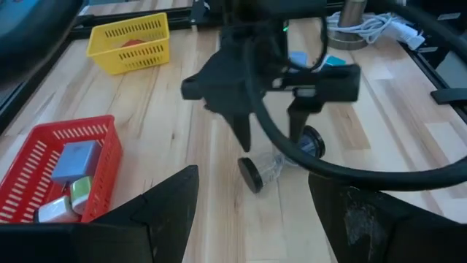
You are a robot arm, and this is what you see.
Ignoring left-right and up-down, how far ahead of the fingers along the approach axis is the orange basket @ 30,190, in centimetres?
Looks like 15.1 cm.
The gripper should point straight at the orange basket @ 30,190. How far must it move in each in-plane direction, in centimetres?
Translate 26.5 cm left and 10.9 cm down.
